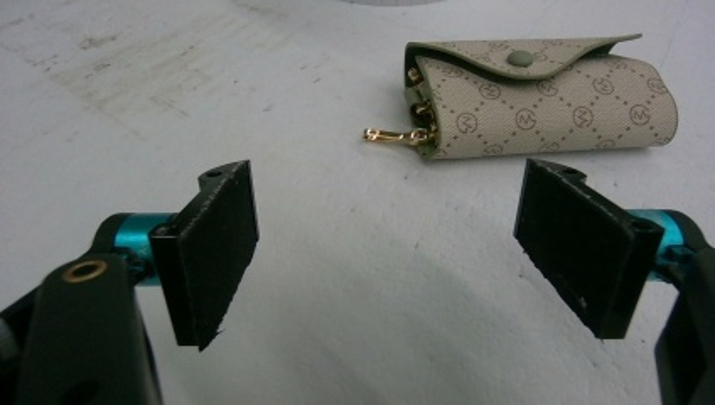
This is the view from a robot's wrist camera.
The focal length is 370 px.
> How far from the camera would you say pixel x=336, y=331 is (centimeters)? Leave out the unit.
11.8
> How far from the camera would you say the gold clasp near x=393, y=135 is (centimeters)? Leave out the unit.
16.0
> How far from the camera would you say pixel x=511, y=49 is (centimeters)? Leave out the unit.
16.1
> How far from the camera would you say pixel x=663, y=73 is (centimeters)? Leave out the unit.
19.5
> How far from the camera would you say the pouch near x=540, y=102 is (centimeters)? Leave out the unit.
14.7
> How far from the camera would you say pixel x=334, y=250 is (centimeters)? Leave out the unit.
13.5
